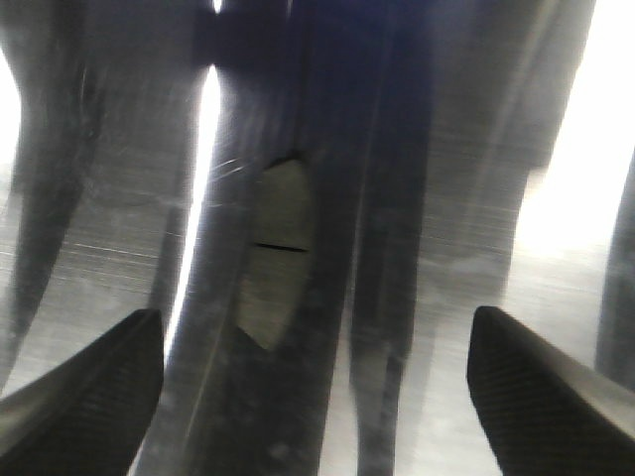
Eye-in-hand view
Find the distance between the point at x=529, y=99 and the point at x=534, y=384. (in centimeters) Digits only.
23.5
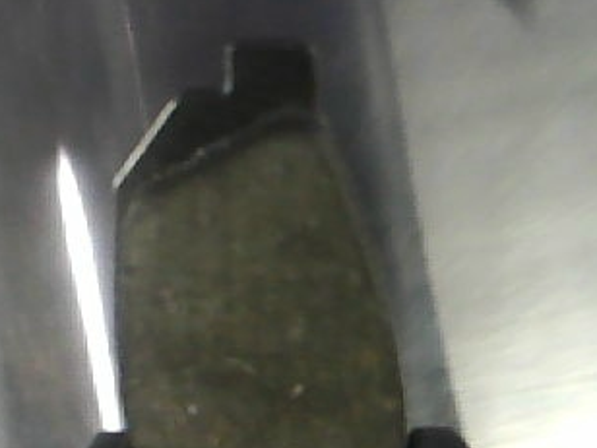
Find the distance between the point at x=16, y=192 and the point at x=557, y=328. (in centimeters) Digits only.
11.0
